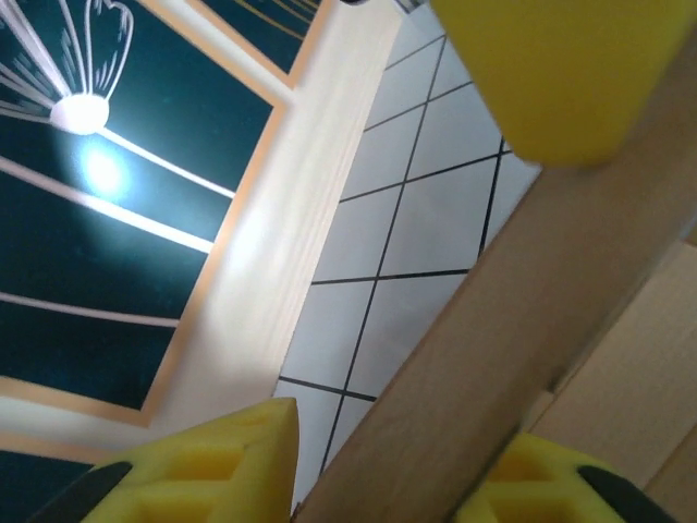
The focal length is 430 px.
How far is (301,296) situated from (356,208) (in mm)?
108

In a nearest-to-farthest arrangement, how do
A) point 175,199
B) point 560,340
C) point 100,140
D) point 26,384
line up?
point 560,340 < point 26,384 < point 100,140 < point 175,199

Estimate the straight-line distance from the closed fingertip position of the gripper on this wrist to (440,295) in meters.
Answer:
0.230

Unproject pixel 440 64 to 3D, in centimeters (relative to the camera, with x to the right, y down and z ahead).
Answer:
(10.0, -21.2, 45.7)

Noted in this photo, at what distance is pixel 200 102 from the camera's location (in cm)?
39.1

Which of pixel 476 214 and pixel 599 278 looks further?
pixel 476 214

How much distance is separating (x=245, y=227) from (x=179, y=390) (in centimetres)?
15.6

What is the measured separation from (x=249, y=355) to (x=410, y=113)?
0.971 ft

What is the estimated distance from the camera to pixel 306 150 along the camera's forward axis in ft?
1.514

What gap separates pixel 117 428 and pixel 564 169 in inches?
14.20

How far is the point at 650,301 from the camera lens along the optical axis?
0.211 meters

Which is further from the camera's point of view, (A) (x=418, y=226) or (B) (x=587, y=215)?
(A) (x=418, y=226)

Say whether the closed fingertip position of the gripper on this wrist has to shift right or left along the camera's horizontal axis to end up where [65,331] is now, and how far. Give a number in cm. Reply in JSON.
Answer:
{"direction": "left", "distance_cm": 20.5}

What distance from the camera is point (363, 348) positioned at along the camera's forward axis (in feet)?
1.144

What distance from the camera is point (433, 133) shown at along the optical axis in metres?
0.409

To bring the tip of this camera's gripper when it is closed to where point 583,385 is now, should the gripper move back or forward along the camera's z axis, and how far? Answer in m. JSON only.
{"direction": "forward", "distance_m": 0.123}

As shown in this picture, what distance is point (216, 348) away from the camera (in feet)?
1.248

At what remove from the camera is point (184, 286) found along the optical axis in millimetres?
368

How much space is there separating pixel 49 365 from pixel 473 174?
1.135ft

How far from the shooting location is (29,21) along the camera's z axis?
1.024ft

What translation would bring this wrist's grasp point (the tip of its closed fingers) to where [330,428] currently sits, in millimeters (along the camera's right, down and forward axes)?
(-14, 94, 241)

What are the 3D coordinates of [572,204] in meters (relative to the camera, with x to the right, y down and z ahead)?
(0.033, -0.009, 0.063)

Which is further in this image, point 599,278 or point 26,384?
point 26,384

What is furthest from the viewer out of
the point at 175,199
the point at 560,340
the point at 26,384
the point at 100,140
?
the point at 175,199

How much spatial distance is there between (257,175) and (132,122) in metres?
0.117

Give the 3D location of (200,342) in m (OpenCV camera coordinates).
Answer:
(-0.126, 0.068, 0.372)

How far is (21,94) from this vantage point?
30.5cm
